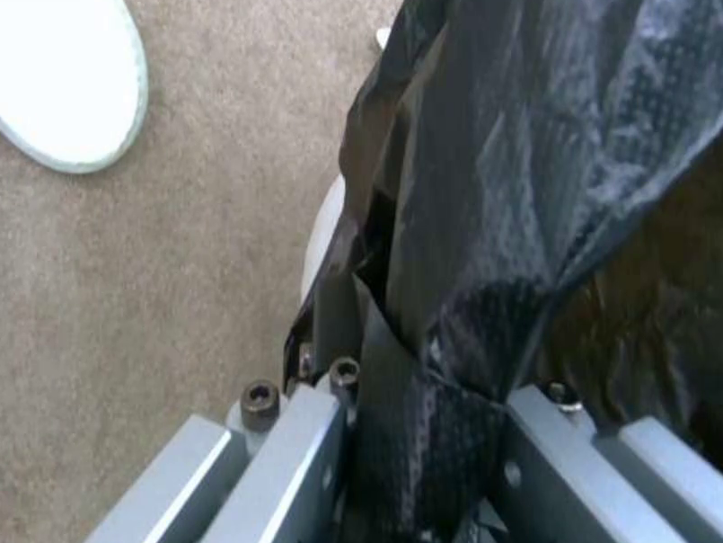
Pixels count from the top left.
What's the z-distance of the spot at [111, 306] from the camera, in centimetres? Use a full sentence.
The spot at [111, 306] lies at roughly 32.0 centimetres from the camera.
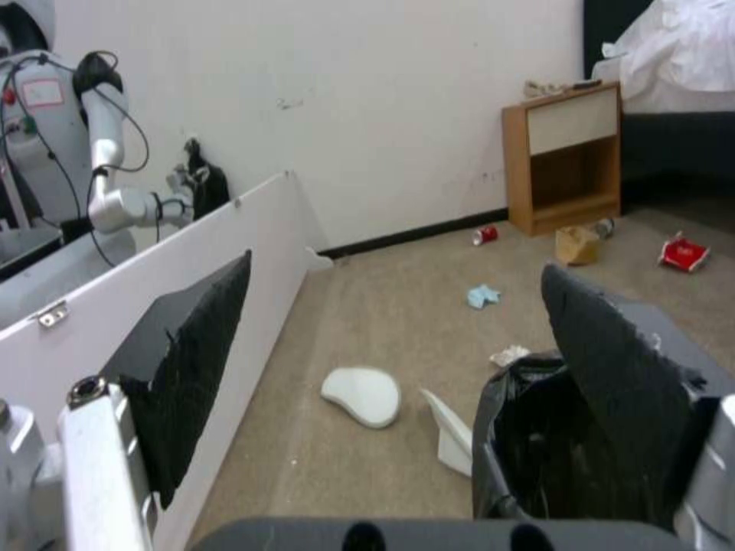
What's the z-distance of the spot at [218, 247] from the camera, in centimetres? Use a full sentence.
The spot at [218, 247] lies at roughly 98.3 centimetres from the camera.
